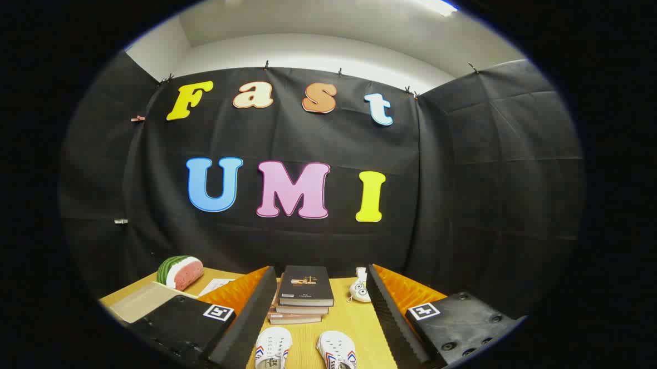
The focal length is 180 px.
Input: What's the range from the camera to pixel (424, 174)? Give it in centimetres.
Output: 108.4 centimetres
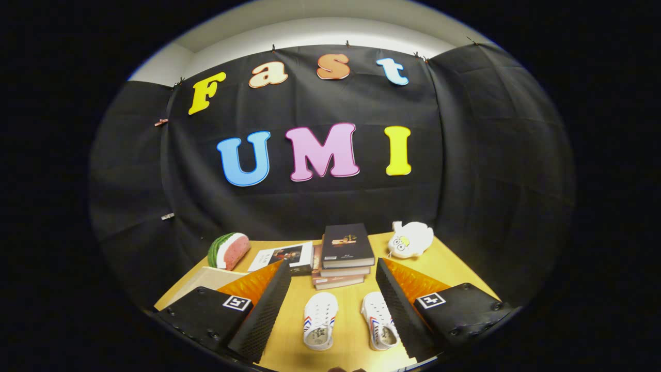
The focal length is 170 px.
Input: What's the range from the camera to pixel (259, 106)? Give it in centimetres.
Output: 76.8 centimetres
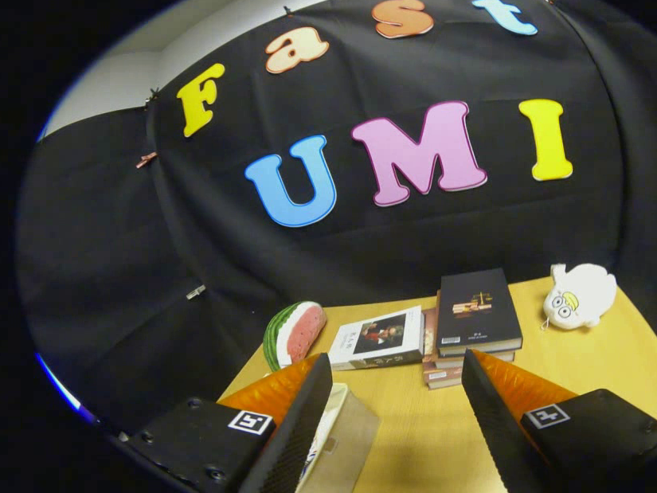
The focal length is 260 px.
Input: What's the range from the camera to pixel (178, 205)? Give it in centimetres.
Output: 108.3 centimetres
